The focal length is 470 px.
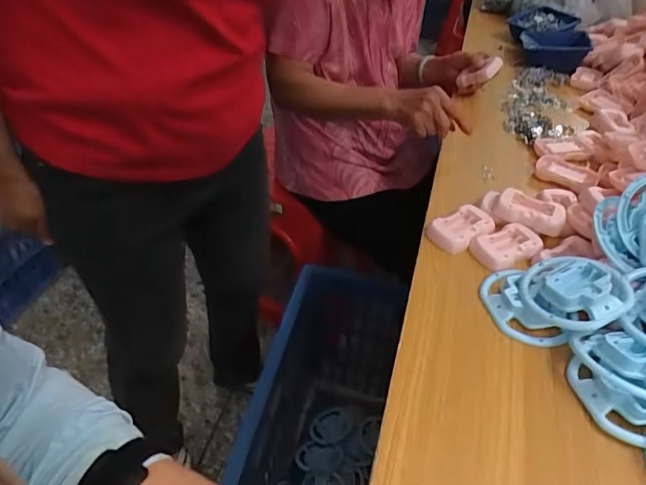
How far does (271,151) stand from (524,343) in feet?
2.89

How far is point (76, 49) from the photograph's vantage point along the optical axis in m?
0.46

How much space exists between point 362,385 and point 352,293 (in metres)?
0.28

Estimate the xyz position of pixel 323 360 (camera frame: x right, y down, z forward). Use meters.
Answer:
(0.002, 0.278, 1.119)

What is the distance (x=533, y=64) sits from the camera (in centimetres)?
99.5

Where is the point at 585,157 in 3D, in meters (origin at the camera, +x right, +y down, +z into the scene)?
(0.417, -0.135, 0.738)

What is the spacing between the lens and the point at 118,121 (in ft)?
1.65

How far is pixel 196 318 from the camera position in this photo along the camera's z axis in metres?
1.34

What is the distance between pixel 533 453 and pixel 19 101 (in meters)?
0.59

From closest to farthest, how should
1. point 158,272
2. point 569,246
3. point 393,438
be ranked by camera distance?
point 393,438
point 569,246
point 158,272

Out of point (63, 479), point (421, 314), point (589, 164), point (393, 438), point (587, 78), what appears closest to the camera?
point (63, 479)

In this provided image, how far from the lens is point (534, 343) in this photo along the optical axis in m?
0.48

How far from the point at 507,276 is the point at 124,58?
457 millimetres

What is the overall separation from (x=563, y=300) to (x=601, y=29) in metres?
0.91

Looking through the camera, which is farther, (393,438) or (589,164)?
(589,164)

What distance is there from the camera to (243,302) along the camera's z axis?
91.2 centimetres

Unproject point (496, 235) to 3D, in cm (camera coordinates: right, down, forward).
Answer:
(21.5, -0.9, 58.0)

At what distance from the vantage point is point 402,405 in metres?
0.41

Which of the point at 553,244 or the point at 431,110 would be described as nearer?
the point at 553,244

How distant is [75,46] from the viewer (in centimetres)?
46.2

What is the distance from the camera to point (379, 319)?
40.52 inches

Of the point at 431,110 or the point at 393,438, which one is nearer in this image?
the point at 393,438

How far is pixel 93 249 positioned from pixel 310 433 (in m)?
0.68
